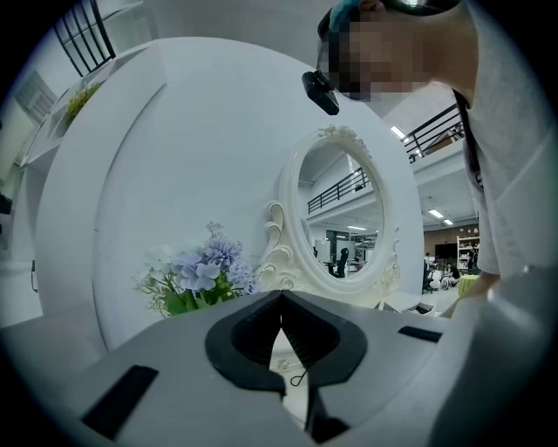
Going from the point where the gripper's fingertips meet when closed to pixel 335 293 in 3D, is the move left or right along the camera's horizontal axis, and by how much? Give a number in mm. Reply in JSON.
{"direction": "right", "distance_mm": 179}

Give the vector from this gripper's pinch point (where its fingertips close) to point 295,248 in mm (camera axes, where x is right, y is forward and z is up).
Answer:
(40, 262, -15)

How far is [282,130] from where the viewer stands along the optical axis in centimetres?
46.8

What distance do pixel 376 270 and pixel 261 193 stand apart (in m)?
0.53

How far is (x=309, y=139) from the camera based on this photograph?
44.5 centimetres

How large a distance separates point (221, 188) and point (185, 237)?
184 mm

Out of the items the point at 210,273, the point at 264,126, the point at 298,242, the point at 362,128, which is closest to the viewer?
the point at 210,273

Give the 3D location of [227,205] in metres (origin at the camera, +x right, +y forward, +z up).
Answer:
(-0.152, 0.381, 0.058)

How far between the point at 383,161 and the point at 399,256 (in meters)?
0.53

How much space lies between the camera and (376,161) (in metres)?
0.53

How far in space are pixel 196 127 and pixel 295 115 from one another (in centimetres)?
42.5

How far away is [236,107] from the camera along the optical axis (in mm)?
442

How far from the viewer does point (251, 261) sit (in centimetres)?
37.2

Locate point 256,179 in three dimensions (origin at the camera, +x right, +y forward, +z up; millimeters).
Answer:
(-71, 414, 149)

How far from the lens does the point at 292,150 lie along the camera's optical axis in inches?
17.20

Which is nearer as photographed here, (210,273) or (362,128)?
(210,273)

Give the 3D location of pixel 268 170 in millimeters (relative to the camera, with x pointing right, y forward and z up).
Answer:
(-32, 427, 184)

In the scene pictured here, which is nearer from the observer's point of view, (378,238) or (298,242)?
(298,242)

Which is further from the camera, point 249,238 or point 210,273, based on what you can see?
point 249,238

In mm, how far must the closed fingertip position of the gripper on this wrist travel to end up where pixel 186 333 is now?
84

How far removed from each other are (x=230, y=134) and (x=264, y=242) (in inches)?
16.19

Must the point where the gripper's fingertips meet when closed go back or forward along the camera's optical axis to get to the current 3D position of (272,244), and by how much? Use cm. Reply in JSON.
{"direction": "forward", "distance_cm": 25.9}

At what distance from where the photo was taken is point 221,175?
1.279ft

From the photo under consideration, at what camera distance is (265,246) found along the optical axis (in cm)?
38.0

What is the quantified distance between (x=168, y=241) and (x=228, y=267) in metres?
0.29

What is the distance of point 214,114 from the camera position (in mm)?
415

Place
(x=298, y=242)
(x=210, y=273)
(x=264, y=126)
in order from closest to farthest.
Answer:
(x=210, y=273) → (x=298, y=242) → (x=264, y=126)
